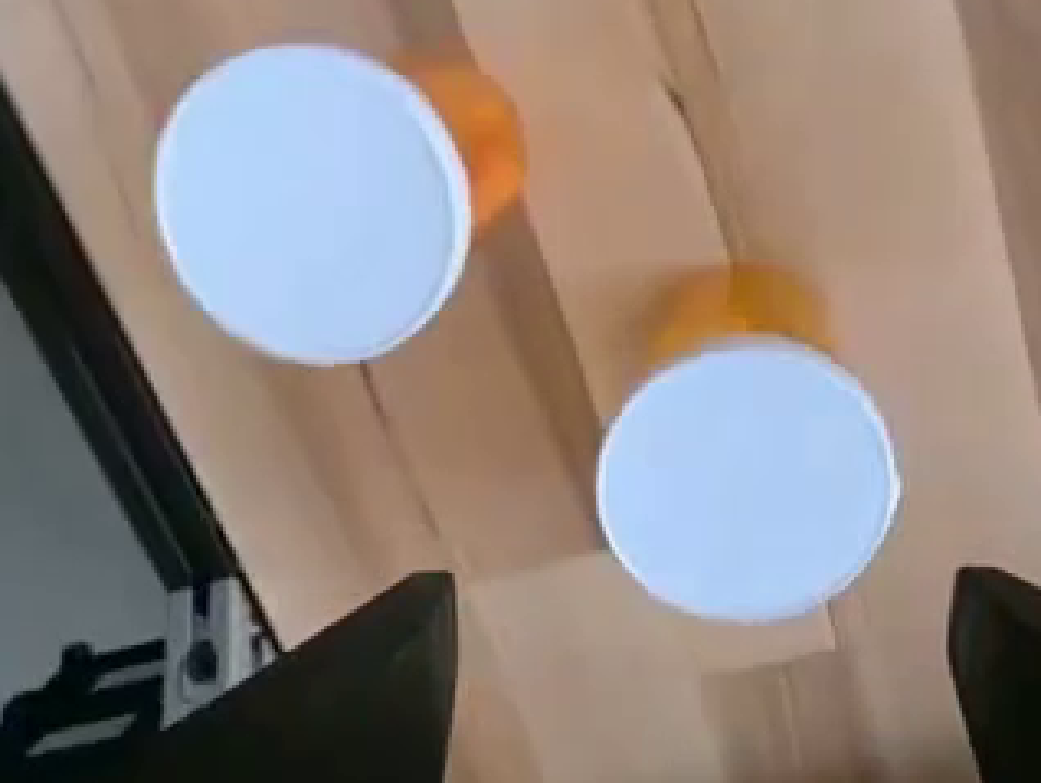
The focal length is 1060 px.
estimated width of the white cap at x=309, y=181 (cm) = 4.7
the white cap at x=309, y=181 camera distance (cm) = 15.4
